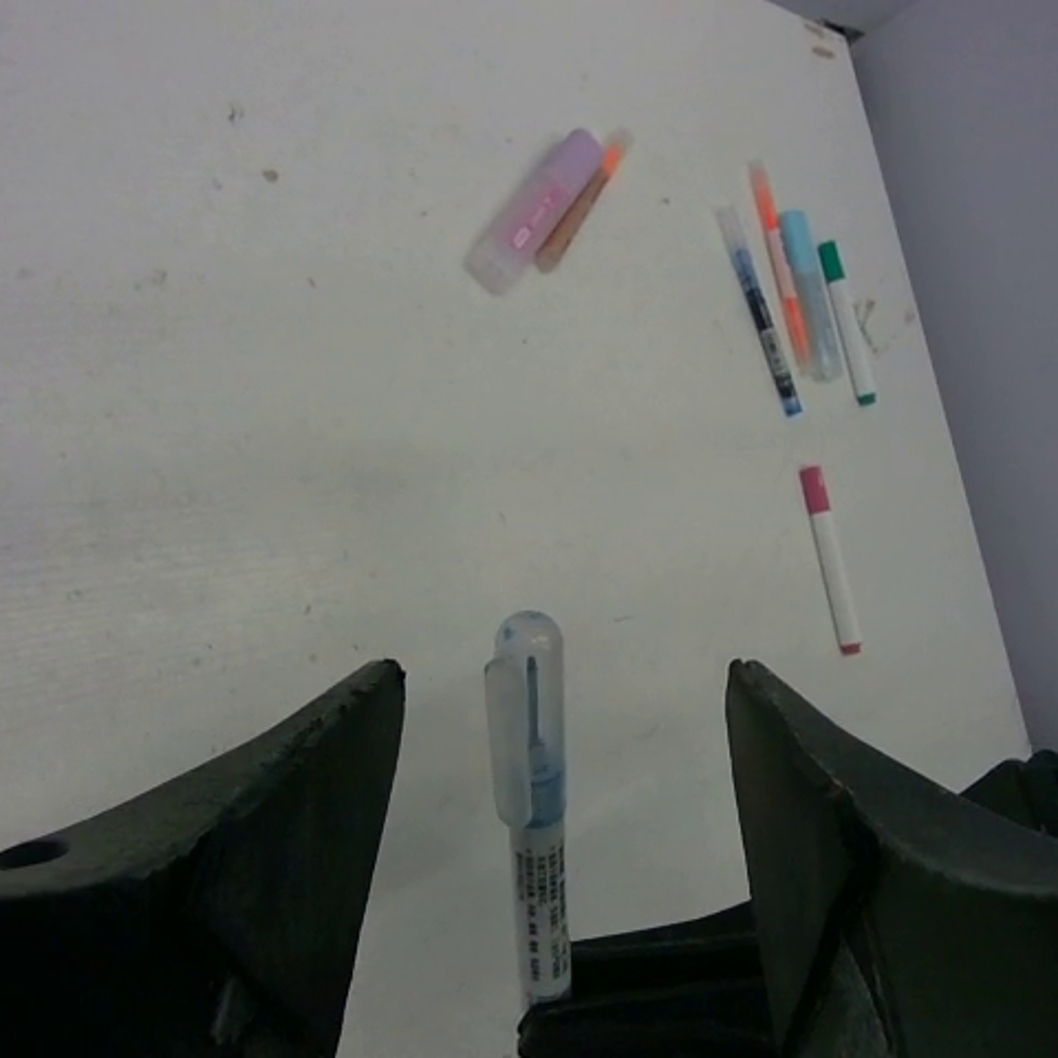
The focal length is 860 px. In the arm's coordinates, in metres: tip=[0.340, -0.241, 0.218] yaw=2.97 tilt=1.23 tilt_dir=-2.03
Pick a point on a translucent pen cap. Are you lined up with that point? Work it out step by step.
Translucent pen cap: pixel (525, 704)
Going straight down, the gripper lands at: (555, 680)
Gap right in the image ≈ -0.004 m
Gap up in the image ≈ -0.004 m
Image right, in the arm's axes = (cos(yaw), sin(yaw)) = (cos(2.97), sin(2.97)) = (-0.985, 0.171)
Image up, in the arm's axes = (-sin(yaw), cos(yaw)) = (-0.171, -0.985)
Move = gap right × image right + gap up × image up = -0.004 × (-0.985, 0.171) + (-0.004) × (-0.171, -0.985) = (0.005, 0.003) m
Goal = tip + move = (0.340, -0.241) + (0.005, 0.003) = (0.345, -0.238) m
Distance to move = √(0.005² + 0.003²) = 0.006 m
Lined up (within 0.02 m)? 0.006 < 0.02, so yes
